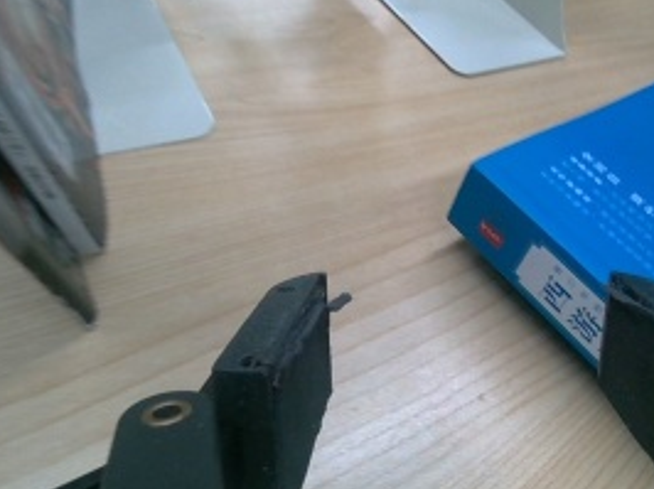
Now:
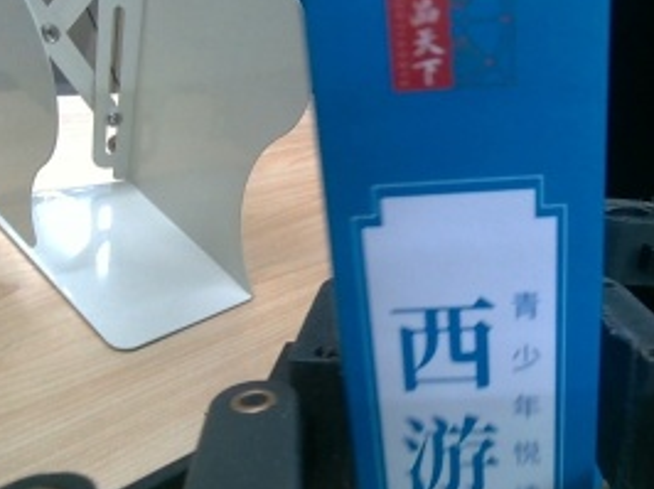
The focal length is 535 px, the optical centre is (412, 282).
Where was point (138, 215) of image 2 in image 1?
out of view
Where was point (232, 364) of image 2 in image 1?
[551, 103]
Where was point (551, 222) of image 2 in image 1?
moved
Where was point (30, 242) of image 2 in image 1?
out of view
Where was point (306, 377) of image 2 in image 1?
on the gripper
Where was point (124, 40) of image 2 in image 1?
out of view
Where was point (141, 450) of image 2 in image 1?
[487, 149]
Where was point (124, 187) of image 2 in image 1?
out of view
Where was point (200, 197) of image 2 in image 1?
out of view
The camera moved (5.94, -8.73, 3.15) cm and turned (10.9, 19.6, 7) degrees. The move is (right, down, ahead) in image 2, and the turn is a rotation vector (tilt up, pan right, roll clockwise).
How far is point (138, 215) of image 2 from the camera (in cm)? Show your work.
Match in image 1: out of view, so can't triangulate
Estimated depth: about 34.4 cm
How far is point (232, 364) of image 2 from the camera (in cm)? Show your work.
Match in image 1: (551, 103)
Lens distortion: small
With the camera's turn undone = (551, 103) rotated by (-10.9, -19.6, -7) degrees = (348, 210)
Disparity in y = 210 - 364 = -154 px
Pixels from centre = 210 - 282 = -72 px
Depth = (focal length * move down - pixels from centre * move ahead) / disparity = (535 * (-8.73) - (-72) * 3.15) / (-154) = (-4670.55 - (-226.8)) / (-154) = -4443.75 / (-154) = 28.9 cm
